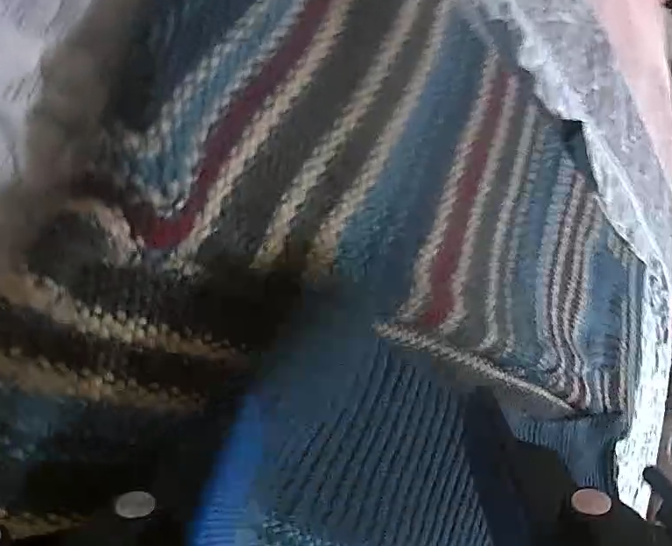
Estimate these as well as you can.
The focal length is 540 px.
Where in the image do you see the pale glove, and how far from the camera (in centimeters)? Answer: There isn't a pale glove in this view.
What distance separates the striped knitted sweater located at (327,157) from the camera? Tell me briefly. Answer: The striped knitted sweater located at (327,157) appears at a camera distance of 17.4cm.
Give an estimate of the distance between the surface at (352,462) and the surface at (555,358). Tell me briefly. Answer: The Euclidean distance from the surface at (352,462) to the surface at (555,358) measures 16.1cm.
